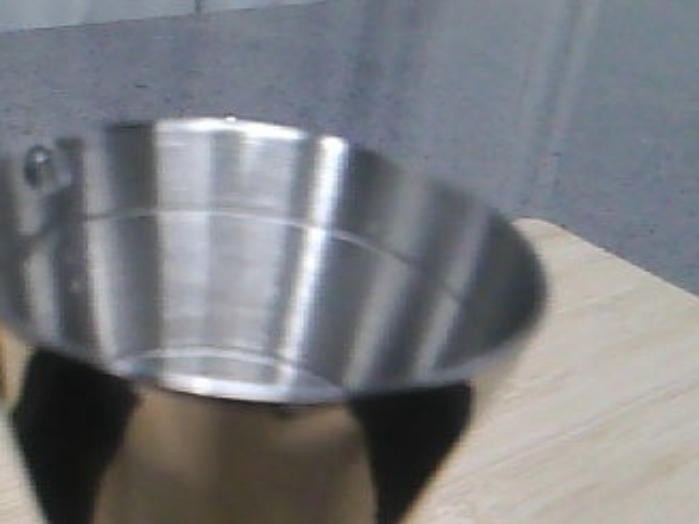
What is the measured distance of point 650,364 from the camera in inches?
12.50

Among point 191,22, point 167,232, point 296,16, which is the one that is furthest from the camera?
point 296,16

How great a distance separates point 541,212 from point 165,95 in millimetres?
193

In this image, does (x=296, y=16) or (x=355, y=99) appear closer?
(x=355, y=99)

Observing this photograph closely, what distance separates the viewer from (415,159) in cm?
49.0

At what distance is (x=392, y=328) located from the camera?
0.094 m

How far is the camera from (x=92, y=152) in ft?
0.293

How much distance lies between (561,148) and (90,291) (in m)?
0.461

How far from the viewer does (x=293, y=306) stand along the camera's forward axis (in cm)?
9.7

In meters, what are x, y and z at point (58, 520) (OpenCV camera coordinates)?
(-0.021, 0.018, 0.073)

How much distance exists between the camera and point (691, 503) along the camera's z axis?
0.261 m

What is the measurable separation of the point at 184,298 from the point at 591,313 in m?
0.262

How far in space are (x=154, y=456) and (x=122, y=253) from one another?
3.4cm

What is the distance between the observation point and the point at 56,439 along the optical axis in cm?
6.5

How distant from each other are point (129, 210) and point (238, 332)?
1.5cm

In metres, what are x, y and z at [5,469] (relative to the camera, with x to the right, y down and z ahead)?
(-0.077, 0.046, 0.227)

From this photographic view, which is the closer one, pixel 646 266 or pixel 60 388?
pixel 60 388

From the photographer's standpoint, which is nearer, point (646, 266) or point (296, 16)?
point (646, 266)

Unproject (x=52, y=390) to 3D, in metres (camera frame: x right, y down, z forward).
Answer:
(-0.018, 0.008, 0.062)

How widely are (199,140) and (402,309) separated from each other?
2.3 centimetres

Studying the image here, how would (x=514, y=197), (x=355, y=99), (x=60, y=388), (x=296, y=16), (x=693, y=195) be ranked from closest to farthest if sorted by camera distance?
(x=60, y=388), (x=514, y=197), (x=693, y=195), (x=355, y=99), (x=296, y=16)

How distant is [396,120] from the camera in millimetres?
535

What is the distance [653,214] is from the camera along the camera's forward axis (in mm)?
471
